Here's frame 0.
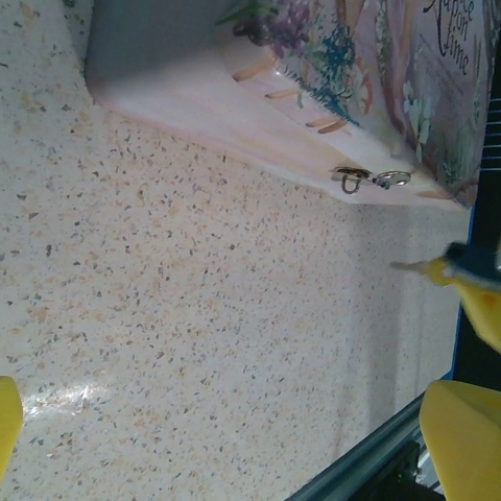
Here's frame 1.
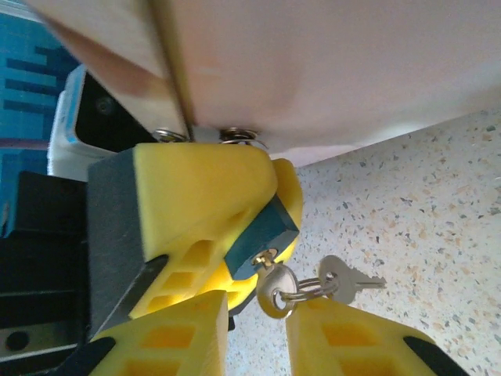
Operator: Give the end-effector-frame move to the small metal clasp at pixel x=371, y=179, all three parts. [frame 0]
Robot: Right 0.071 m, up 0.015 m, forward 0.120 m.
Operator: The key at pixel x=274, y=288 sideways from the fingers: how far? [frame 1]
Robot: Right 0.005 m.
